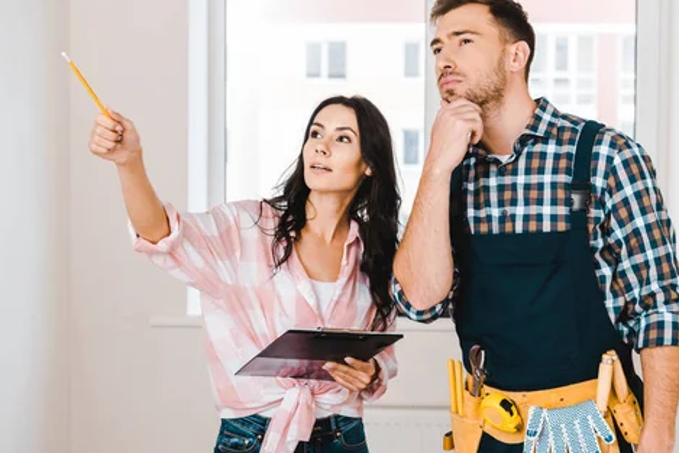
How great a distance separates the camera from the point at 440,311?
2016mm

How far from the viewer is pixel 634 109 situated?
11.5 feet

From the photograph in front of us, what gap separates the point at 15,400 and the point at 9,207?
1.61 feet

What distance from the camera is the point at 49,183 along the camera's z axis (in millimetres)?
3034

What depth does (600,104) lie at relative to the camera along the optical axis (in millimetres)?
3532

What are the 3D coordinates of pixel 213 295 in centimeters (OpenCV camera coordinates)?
(-24, 13, 206)

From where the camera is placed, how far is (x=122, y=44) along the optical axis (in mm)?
3235

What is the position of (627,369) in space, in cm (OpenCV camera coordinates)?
(50, 25, 192)

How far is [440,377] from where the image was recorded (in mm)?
3245

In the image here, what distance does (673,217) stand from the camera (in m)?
3.36

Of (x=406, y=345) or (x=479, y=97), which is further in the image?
(x=406, y=345)

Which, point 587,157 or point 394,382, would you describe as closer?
point 587,157

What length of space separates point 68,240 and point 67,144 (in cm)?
28

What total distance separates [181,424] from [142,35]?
1149mm

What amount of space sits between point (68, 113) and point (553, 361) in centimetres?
185

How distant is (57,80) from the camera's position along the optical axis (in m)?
3.09

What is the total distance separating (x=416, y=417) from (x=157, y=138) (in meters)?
1.11

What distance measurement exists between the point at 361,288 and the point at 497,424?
0.40 metres

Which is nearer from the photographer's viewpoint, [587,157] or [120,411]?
[587,157]

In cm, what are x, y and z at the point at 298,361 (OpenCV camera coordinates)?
(-7, 23, 190)

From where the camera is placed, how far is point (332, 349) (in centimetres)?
188
